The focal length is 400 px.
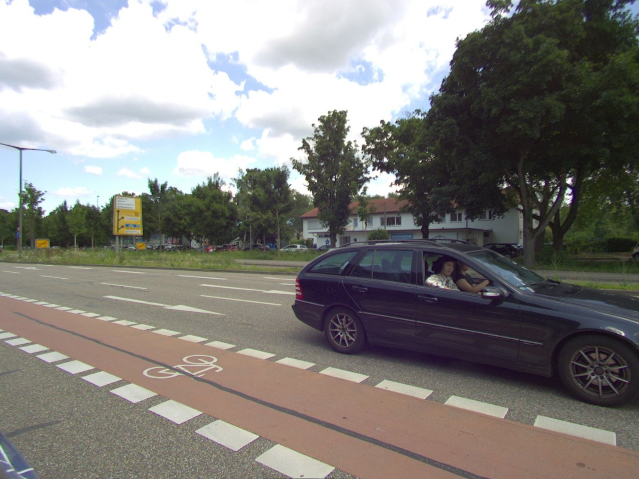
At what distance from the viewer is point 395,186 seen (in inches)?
1464

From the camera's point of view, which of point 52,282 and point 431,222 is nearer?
point 52,282

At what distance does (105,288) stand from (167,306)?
5363 mm

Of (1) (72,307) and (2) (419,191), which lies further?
(2) (419,191)

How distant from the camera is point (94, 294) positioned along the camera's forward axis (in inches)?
454

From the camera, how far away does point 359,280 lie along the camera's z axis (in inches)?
199

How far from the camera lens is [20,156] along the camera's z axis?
1385 inches

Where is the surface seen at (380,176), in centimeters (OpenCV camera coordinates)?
(582, -586, 3827)

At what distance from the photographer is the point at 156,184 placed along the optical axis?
47590mm

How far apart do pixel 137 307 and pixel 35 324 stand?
6.62ft

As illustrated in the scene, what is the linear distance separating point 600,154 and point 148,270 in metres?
23.2

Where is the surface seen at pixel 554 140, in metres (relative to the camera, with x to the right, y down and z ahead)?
(12.03, -4.95, 20.77)

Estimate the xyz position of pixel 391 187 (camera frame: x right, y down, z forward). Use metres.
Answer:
(7.07, -5.00, 39.63)

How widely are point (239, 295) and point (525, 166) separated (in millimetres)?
18286

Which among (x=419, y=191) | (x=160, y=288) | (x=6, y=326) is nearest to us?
(x=6, y=326)

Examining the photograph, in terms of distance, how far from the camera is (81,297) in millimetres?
10924

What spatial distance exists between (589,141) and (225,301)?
19.4 m

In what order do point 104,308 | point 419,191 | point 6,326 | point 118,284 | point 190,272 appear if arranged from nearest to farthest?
point 6,326, point 104,308, point 118,284, point 190,272, point 419,191

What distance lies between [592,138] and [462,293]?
19.5m

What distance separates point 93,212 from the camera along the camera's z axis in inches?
2369

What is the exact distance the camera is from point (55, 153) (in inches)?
1475

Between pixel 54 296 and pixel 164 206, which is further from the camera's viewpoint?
pixel 164 206

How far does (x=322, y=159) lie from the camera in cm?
4263
